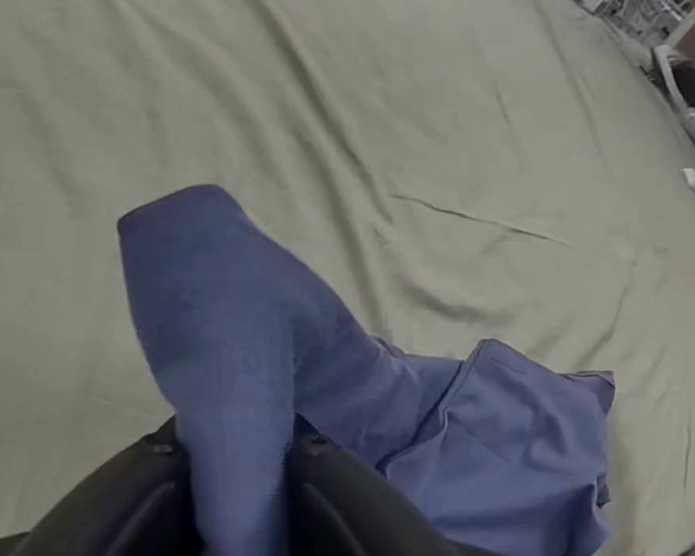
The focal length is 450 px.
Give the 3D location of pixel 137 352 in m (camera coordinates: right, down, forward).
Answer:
(-0.126, 0.049, 0.250)

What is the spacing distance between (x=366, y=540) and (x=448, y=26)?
663 mm

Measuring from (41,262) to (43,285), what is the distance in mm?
16

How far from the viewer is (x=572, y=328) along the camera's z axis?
1.374 feet

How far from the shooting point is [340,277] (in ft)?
1.080

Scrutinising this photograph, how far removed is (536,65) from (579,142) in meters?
0.157

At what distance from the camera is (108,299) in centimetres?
25.4

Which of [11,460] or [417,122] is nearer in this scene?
[11,460]

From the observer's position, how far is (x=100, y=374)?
23.6 cm

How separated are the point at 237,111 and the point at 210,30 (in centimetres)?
11.9

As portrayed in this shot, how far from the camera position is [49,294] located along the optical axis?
0.238 metres

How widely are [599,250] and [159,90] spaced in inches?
20.00

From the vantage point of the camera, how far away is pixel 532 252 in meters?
0.435

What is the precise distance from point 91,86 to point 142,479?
35.2cm

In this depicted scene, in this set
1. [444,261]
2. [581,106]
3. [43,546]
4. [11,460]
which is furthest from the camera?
[581,106]

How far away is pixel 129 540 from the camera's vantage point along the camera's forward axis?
6.3 centimetres

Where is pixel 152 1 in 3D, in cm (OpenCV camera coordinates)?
(-19.4, -29.4, 37.7)

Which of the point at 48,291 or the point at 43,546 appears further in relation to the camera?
the point at 48,291

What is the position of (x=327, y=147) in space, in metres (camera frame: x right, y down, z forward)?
(-0.016, -0.113, 0.378)

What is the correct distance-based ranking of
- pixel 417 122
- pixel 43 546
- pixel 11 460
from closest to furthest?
pixel 43 546 < pixel 11 460 < pixel 417 122

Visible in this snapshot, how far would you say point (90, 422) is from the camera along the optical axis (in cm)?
22.3

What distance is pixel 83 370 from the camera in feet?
0.761

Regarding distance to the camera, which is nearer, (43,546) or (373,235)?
(43,546)
